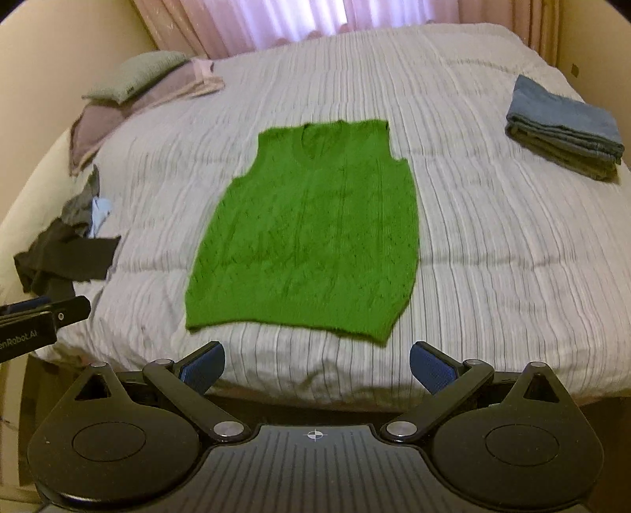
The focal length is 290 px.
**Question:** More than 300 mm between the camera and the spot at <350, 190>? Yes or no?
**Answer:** yes

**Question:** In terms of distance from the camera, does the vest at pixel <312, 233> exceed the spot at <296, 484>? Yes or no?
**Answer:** yes

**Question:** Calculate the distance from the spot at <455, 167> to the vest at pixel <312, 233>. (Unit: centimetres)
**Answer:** 34.2 cm

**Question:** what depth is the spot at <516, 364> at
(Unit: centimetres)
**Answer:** 31.6 cm

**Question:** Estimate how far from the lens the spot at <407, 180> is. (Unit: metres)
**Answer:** 0.534 m

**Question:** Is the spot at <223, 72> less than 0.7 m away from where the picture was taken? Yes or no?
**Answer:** no

